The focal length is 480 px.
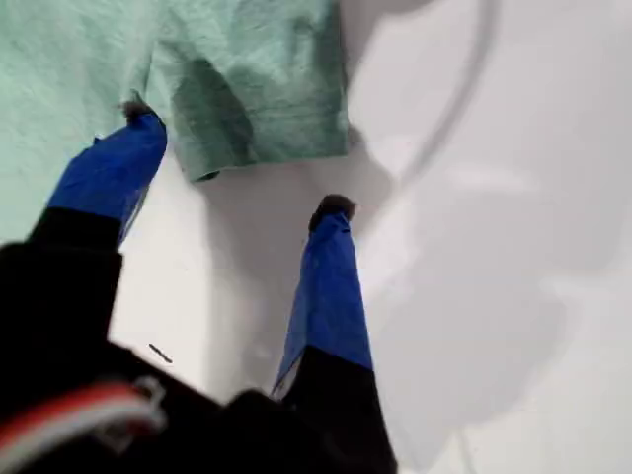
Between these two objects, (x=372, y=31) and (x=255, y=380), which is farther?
(x=255, y=380)

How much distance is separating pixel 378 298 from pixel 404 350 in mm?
30

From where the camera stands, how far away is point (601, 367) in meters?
0.217

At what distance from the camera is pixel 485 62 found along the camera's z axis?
0.601ft

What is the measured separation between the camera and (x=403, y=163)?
20.4 cm

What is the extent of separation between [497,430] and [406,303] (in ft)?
0.268

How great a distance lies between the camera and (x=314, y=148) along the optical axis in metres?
0.209

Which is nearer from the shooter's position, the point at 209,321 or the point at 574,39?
the point at 574,39

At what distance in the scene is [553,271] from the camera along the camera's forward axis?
0.206m

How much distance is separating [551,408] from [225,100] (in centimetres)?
20.7

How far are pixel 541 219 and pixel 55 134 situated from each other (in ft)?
0.744

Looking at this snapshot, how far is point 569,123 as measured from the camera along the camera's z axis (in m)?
0.184

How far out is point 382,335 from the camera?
0.237 metres

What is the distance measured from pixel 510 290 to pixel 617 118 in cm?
7.9

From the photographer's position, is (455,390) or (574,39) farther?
(455,390)

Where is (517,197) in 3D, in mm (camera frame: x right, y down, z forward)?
(83, -16, 198)

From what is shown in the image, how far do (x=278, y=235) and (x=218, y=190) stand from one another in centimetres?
3.5

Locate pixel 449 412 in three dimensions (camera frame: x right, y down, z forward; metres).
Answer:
(0.069, 0.088, 0.245)

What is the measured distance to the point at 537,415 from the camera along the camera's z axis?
0.235 meters

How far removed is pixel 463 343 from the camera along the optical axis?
228 mm

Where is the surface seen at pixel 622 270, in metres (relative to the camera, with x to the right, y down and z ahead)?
(0.126, 0.013, 0.199)
